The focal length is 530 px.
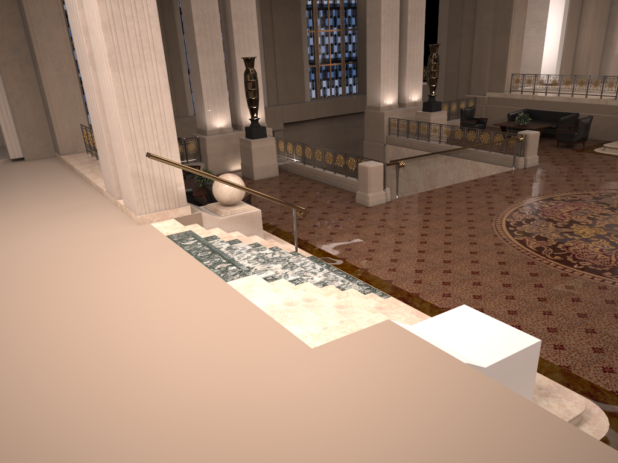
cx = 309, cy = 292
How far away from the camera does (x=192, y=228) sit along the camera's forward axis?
24.1 feet

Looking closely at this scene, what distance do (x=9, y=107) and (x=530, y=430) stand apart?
481 inches

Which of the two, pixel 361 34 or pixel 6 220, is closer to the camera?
pixel 6 220

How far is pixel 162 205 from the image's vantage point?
7.21 metres

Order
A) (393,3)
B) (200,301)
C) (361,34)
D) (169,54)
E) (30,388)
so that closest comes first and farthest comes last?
(30,388) → (200,301) → (393,3) → (169,54) → (361,34)

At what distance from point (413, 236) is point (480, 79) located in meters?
12.5

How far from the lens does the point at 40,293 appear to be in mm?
5263

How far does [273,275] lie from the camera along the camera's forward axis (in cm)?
571

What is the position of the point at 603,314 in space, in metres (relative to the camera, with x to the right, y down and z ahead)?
(3.46, 0.27, 6.26)

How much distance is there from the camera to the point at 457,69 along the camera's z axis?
19.6m

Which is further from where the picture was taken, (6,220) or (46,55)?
(46,55)

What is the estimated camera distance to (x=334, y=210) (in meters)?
10.6

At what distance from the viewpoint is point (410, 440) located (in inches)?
122

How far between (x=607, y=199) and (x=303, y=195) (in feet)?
20.0

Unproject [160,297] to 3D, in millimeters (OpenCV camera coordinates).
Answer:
(-1403, 48, 5035)

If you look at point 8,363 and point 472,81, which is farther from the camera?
point 472,81

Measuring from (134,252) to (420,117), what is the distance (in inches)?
480

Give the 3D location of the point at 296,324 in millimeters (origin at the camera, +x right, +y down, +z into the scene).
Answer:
(-108, 268, 4425)

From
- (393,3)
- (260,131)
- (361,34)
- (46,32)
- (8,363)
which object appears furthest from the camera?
(361,34)

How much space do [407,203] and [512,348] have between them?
693 cm

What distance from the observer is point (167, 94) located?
22.2 ft

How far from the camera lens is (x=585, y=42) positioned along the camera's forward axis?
20132 mm

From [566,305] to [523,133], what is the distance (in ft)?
25.3
